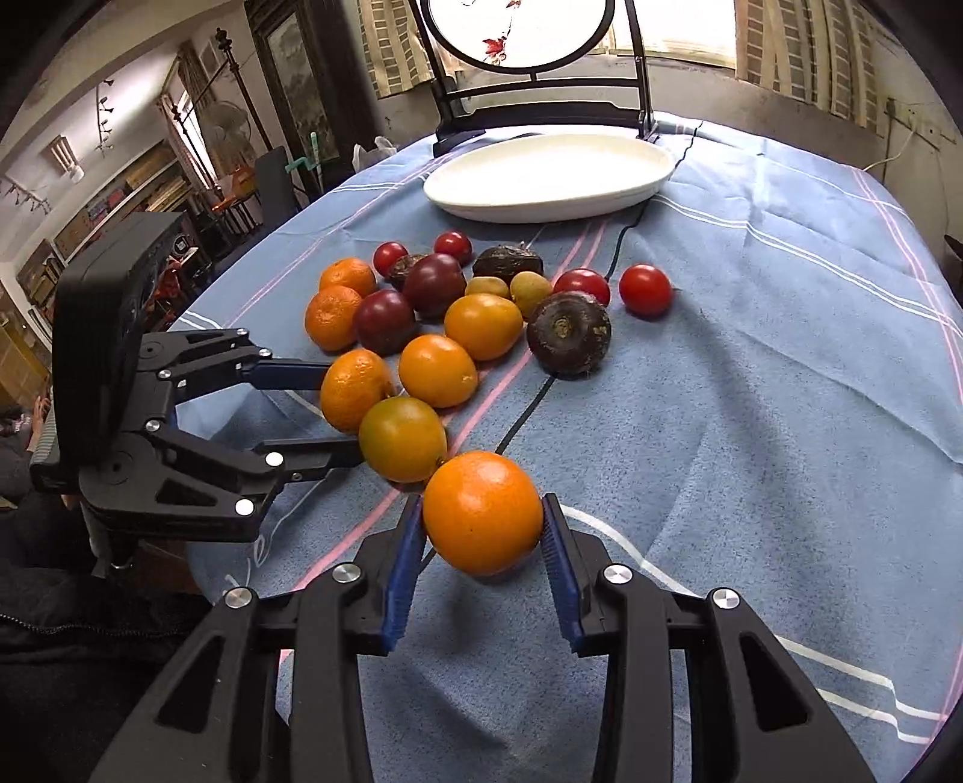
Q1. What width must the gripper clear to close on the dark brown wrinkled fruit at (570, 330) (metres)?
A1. 0.042 m

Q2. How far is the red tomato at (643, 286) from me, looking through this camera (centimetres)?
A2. The red tomato at (643, 286) sits about 18.3 cm away.

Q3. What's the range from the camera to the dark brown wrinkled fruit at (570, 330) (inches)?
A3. 6.8 in from the camera.

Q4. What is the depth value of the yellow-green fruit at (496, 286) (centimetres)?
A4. The yellow-green fruit at (496, 286) sits about 20.7 cm away.

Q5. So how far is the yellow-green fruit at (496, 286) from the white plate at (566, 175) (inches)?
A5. That's roughly 9.4 in.

